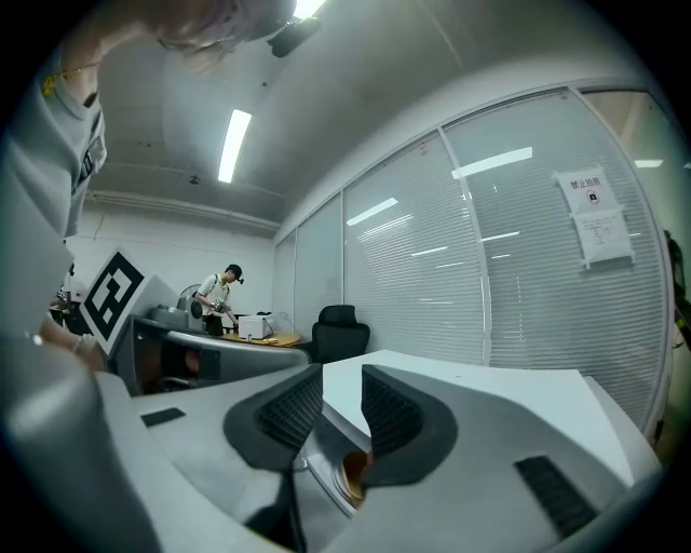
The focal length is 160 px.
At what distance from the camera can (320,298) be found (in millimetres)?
1730

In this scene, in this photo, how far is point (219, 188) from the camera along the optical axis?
220.9 centimetres

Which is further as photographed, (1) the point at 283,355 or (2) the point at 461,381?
(2) the point at 461,381

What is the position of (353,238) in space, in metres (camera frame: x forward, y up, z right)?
(1.417, 0.384, 0.070)

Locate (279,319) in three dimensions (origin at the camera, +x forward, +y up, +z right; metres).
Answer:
(2.626, -0.646, -1.136)

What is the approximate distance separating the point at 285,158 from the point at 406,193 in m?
2.084

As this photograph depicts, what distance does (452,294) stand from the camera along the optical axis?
780mm

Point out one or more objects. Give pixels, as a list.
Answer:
- container (349, 475)

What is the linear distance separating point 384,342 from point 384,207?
1.004m

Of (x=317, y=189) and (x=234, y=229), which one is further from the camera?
(x=234, y=229)

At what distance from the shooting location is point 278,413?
0.060m

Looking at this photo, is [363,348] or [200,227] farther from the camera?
[200,227]

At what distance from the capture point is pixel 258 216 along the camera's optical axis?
2.839m

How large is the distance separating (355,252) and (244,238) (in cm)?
259.6

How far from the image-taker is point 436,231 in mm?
873

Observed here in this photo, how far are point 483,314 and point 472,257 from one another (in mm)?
295

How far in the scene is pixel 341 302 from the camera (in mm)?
1439

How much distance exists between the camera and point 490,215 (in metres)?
0.642
